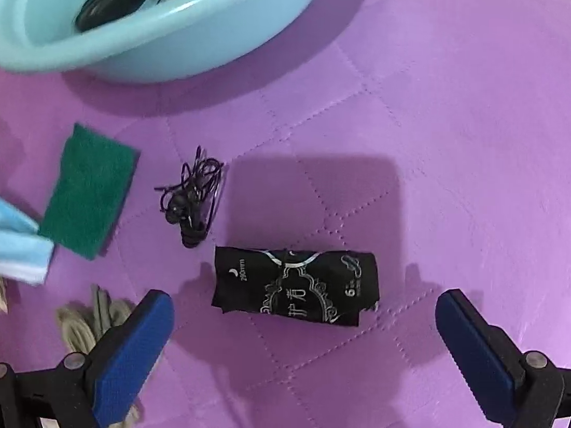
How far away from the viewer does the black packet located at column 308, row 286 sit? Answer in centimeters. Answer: 13.5 centimeters
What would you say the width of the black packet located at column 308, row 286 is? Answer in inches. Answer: 1.2 inches
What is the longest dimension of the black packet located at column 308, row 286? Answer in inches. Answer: 2.9 inches
